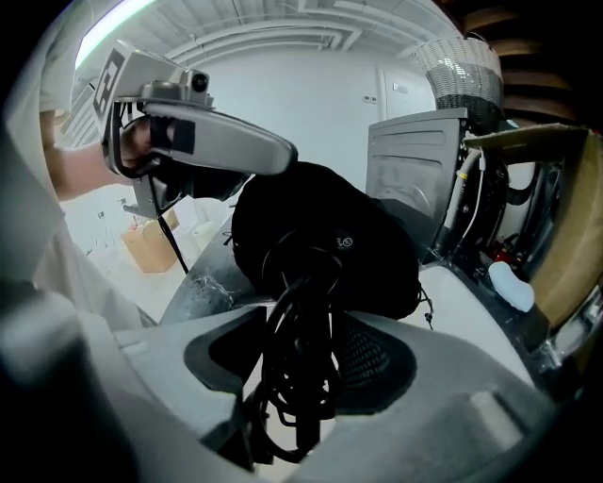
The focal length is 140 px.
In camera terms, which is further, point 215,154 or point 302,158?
point 302,158

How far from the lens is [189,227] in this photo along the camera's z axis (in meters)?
1.566

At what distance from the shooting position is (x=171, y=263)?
1.537m

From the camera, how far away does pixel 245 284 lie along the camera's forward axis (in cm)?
16.5

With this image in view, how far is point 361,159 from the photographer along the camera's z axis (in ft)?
6.013

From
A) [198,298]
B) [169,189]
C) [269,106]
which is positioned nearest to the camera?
[169,189]

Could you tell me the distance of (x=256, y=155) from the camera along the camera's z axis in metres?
0.073

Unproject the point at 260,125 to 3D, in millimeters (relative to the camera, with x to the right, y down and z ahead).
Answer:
(-475, -1412, 1509)

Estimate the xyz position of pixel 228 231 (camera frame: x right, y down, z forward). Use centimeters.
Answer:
(-14.7, -1.3, 28.4)

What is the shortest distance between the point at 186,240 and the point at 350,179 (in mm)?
2377

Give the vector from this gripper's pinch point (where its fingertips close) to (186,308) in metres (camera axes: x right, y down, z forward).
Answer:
(-0.121, 0.028, 0.023)

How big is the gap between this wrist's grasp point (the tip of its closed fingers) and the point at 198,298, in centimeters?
11.8

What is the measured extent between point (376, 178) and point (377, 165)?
0.067 metres

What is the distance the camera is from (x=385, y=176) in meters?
0.578

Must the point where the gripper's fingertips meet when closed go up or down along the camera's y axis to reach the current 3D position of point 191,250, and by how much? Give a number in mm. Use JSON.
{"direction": "down", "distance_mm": 108}

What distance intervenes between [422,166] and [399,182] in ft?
0.432

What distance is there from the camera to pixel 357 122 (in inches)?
61.28

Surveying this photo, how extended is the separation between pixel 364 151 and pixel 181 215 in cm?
271.8

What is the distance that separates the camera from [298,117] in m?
1.498

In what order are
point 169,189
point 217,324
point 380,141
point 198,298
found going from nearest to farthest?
point 217,324 → point 169,189 → point 198,298 → point 380,141

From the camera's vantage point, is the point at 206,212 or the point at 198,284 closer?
the point at 198,284

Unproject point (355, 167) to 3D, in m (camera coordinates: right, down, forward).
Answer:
(0.842, -1.026, 1.886)

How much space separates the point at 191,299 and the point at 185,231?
1.850 metres

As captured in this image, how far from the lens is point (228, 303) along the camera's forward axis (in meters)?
0.140

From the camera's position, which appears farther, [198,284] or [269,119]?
[269,119]

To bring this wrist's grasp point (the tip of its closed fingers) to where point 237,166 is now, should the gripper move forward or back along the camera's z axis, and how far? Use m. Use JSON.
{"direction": "back", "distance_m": 0.031}

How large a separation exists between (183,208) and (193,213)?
17.2 cm
